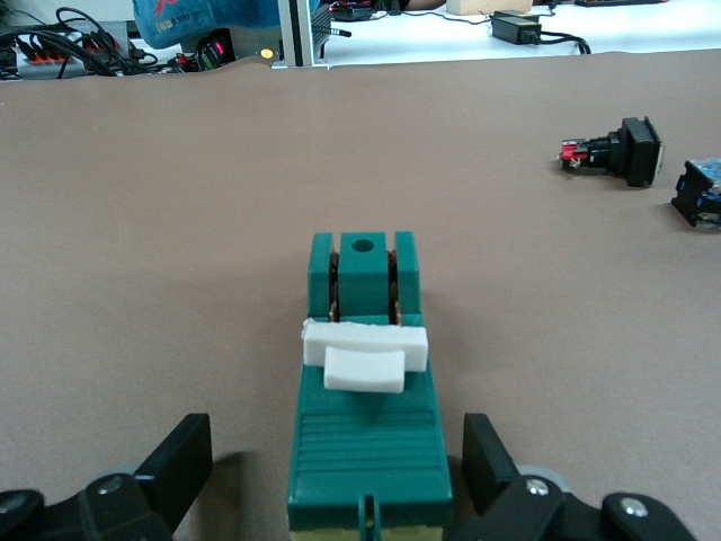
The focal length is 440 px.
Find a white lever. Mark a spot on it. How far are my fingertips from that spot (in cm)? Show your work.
Where the fingertips would meet: at (336, 440), depth ≈ 16.4 cm
White lever: at (364, 354), depth ≈ 12.7 cm
Forward = object depth - fingertip depth = 12.7 - 16.4 = -3.7 cm
Right of the fingertips ≈ 1.0 cm
Down from the fingertips ≈ -3.9 cm
Straight-line distance = √(forward² + right² + down²) = √((-3.7)² + 1.0² + (-3.9)²) = 5.5 cm
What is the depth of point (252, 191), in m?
0.315
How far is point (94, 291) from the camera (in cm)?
22.7
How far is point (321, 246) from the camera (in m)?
0.169
